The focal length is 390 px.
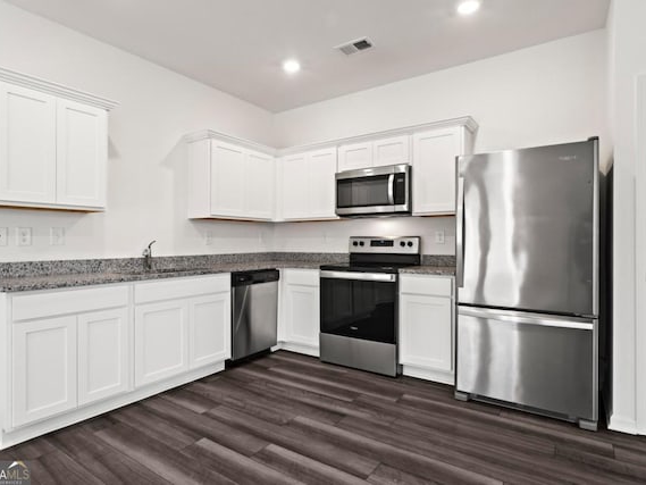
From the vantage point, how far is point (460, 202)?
9.53ft

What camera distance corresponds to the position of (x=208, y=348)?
3.33m

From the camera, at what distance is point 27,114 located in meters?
2.49

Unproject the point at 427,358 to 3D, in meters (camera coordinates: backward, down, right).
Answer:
(-3.25, 0.97, 0.87)

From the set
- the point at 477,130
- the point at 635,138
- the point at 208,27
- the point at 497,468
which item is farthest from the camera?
the point at 477,130

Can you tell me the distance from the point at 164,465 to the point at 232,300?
1.63 metres

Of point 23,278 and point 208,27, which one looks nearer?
point 23,278

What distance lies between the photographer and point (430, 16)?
2.88m

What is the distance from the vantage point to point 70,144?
2699mm

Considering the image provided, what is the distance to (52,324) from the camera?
2.33m

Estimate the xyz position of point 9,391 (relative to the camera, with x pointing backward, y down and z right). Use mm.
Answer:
(-2164, 831, -1750)

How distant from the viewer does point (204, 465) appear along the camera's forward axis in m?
2.05

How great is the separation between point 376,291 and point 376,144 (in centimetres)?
144

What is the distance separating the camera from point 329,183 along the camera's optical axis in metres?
4.14

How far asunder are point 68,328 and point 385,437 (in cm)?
205

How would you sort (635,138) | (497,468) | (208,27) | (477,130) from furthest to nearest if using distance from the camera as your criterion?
(477,130) > (208,27) > (635,138) > (497,468)

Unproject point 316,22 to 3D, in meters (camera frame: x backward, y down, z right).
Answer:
(-2.96, -1.68, -0.05)

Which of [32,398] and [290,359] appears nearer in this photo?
[32,398]

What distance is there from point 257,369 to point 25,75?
110 inches

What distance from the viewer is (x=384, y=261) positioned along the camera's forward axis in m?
4.01

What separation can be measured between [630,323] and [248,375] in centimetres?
283

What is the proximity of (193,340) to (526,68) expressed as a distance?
3.69 meters
